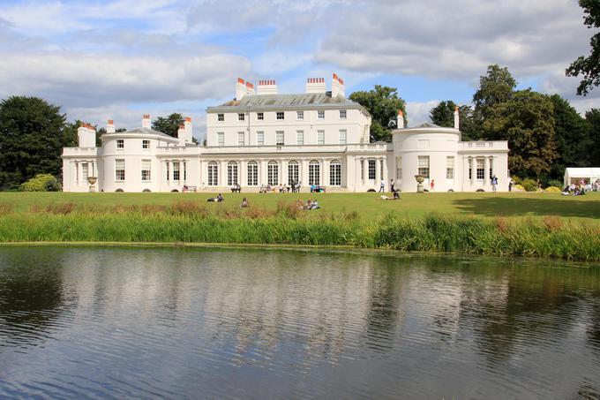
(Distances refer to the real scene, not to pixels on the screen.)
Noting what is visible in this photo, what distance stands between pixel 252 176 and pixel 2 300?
1850 inches

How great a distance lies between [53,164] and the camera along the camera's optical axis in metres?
73.2

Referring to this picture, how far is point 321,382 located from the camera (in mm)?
8977

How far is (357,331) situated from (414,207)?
24.5 m

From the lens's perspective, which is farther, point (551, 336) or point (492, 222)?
point (492, 222)

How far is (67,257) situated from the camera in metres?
20.8

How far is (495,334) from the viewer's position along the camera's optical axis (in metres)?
11.6

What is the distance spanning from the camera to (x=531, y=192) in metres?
48.3

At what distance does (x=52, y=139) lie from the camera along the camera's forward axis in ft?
239

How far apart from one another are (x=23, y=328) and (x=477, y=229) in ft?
51.5

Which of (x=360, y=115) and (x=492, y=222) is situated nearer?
(x=492, y=222)

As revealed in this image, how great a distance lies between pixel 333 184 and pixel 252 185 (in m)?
7.46

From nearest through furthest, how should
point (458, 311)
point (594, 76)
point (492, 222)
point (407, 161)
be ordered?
1. point (458, 311)
2. point (492, 222)
3. point (594, 76)
4. point (407, 161)

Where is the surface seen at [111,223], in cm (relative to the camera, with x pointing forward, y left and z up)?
(2559, 726, -92)

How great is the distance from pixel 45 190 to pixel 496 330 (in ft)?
192

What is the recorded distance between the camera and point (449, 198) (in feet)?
135

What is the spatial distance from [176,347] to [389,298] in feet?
19.0

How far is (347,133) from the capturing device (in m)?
62.8

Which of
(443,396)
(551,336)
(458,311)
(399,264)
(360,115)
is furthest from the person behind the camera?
(360,115)

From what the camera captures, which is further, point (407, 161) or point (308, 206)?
point (407, 161)

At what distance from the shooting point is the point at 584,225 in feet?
72.8

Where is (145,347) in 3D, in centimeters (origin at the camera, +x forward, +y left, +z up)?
(1052, 245, -233)

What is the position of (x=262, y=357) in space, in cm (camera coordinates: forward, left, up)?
(1007, 57, -238)
